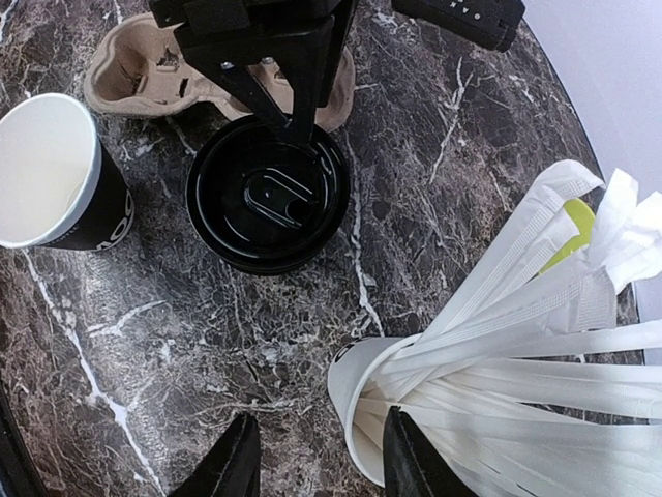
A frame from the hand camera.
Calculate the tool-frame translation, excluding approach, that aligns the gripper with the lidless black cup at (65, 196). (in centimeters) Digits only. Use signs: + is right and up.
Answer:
[-13.0, 4.8]
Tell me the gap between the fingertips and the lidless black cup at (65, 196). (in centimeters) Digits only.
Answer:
16.1
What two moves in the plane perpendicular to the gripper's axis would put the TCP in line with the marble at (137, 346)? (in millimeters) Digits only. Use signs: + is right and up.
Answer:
[-141, -82]
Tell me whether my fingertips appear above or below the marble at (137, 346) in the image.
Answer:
below
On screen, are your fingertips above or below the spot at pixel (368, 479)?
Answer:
above
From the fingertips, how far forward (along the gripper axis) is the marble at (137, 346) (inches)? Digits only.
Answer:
4.7
